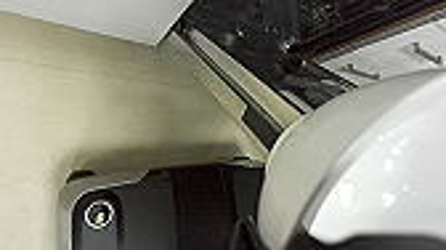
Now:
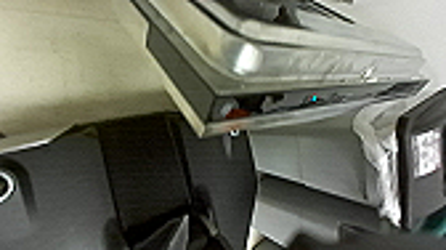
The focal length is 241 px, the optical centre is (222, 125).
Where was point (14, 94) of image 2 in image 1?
[102, 140]
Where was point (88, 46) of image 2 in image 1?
[160, 105]
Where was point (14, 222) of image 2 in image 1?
[108, 245]
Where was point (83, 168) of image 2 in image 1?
[160, 206]
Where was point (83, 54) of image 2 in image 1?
[155, 111]
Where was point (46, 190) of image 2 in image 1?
[132, 221]
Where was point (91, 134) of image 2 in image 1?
[165, 177]
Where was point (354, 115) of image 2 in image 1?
hidden
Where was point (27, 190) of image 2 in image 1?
[120, 219]
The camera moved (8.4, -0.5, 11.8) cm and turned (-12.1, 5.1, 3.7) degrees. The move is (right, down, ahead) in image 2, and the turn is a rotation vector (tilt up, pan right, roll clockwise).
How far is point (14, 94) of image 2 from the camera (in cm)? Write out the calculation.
Match in image 1: (102, 140)
Lens distortion: small
Corrected for the turn = (102, 140) rotated by (12.1, -5.1, -3.7) degrees = (73, 97)
Parallax in x = 73 - 14 = 59 px
Pixels from centre = 73 - 222 = -149 px
Depth = (focal length * move right - pixels from centre * move ahead) / parallax = (241 * 8.4 - (-149) * 11.8) / 59 = (2024.4 - (-1758.2)) / 59 = 3782.6 / 59 = 64.1 cm
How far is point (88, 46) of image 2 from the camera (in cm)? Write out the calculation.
Match in image 1: (160, 105)
Lens distortion: small
Corrected for the turn = (160, 105) rotated by (12.1, -5.1, -3.7) degrees = (130, 56)
Parallax in x = 130 - 88 = 42 px
Pixels from centre = 130 - 222 = -92 px
Depth = (focal length * move right - pixels from centre * move ahead) / parallax = (241 * 8.4 - (-92) * 11.8) / 42 = (2024.4 - (-1085.6)) / 42 = 3110 / 42 = 74.0 cm
